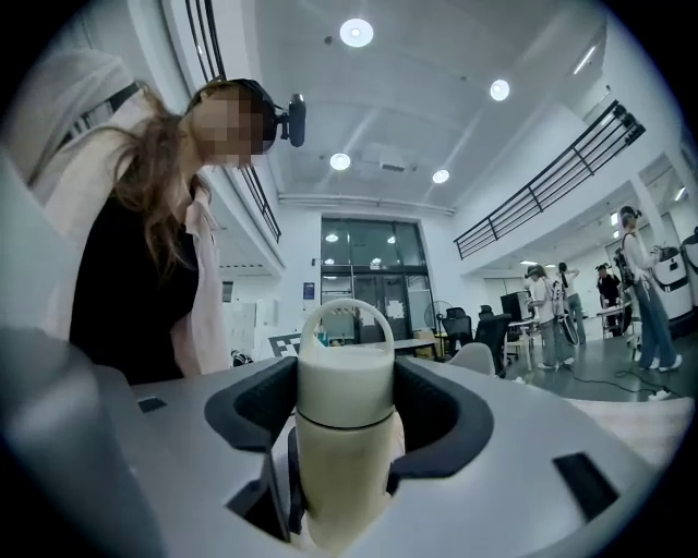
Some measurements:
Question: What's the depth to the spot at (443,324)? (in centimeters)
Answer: It's 246.0 cm away.

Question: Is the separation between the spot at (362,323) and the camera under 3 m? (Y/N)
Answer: N

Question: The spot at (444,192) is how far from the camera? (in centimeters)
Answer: Around 503.5 cm.

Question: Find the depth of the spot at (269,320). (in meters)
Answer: About 3.839 m.

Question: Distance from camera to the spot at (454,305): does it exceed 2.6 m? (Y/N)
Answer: Y

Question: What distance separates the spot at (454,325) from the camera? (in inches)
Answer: About 88.9 in.

